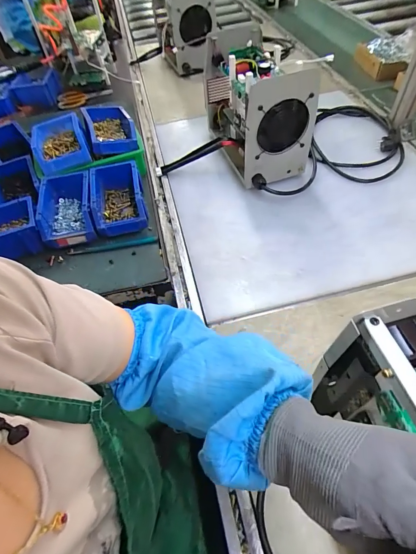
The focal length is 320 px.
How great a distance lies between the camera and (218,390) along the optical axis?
24.6cm

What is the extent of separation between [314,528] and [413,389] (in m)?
0.259

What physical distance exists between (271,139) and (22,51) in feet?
5.556

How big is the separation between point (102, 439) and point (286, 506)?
298mm

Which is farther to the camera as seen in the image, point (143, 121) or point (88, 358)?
point (143, 121)

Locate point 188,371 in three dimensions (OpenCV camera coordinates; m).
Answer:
(-0.017, 0.081, 0.275)

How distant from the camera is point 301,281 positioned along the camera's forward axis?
601 millimetres

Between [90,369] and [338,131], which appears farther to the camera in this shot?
[338,131]

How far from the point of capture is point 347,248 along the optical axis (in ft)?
2.085

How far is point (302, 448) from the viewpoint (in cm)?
19.3

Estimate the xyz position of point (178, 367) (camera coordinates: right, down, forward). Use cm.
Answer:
(-2.6, 7.9, 27.9)

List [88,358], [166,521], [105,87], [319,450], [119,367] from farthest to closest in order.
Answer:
[105,87] → [166,521] → [119,367] → [88,358] → [319,450]

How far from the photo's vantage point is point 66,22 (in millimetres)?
1113

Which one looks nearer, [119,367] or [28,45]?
[119,367]

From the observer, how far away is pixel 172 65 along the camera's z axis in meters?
1.238

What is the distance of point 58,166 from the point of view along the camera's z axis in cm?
70.4

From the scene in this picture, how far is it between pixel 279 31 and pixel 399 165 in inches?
40.29

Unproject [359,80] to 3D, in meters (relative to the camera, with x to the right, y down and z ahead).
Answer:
(0.517, -0.673, 1.094)

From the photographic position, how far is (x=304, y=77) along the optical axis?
1.842 ft

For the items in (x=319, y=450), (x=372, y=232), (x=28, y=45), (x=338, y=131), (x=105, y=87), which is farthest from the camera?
(x=28, y=45)

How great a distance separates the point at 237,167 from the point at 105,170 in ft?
1.030

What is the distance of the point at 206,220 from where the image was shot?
2.344 feet

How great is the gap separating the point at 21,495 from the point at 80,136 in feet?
2.293
